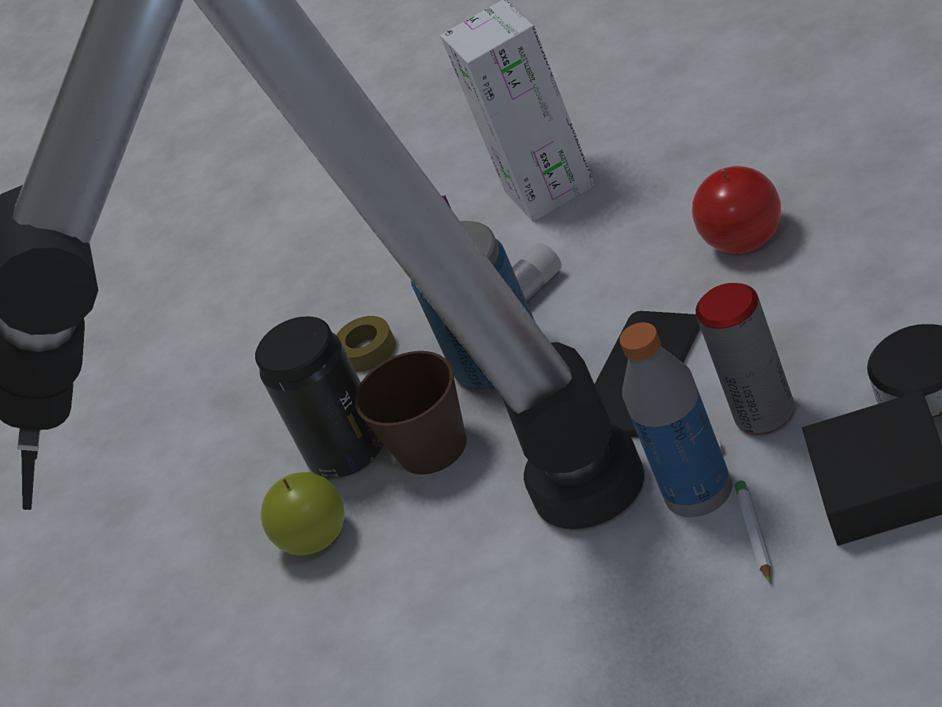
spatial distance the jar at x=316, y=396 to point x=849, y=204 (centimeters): 52
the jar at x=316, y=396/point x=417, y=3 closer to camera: jar at x=316, y=396
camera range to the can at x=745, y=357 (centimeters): 203
